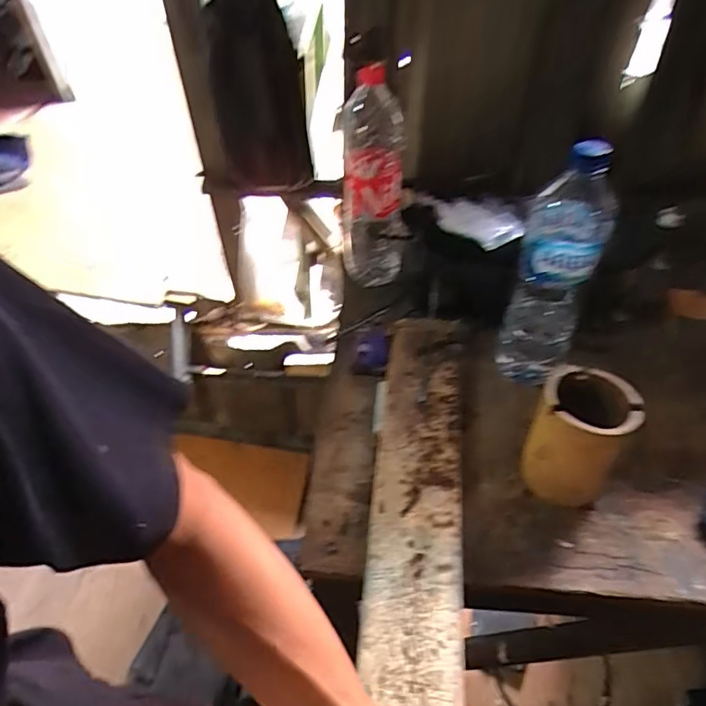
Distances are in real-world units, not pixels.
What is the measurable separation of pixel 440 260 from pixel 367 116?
0.23 meters

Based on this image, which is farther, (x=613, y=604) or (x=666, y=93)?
(x=666, y=93)

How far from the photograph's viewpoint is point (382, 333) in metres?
0.79

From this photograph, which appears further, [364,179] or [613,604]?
[364,179]

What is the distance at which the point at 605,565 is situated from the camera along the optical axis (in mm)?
563

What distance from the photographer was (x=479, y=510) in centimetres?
61.0

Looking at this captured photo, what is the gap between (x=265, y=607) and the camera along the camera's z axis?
1.086ft

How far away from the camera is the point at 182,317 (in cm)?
144.4

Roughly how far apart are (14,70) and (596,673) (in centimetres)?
292.2

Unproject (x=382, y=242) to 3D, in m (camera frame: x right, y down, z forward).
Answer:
(0.050, -0.185, 0.876)

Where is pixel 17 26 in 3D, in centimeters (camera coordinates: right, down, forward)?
(-132.2, -128.4, 207.0)

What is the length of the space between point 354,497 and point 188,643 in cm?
92.4

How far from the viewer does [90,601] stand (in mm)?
1368

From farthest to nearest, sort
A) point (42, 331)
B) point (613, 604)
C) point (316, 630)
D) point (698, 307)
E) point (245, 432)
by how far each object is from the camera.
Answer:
point (245, 432), point (698, 307), point (613, 604), point (316, 630), point (42, 331)

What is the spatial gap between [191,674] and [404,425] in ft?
3.28

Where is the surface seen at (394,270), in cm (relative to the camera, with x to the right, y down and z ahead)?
(7.2, -14.4, 91.1)

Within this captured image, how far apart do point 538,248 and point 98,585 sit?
1.37 metres

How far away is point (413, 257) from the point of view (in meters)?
0.82

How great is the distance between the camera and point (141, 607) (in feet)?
4.55

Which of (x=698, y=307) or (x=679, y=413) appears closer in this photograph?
(x=679, y=413)

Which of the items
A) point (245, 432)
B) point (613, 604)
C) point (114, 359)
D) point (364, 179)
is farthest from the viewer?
point (245, 432)

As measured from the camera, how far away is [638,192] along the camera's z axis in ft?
3.29

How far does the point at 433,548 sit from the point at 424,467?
0.324ft
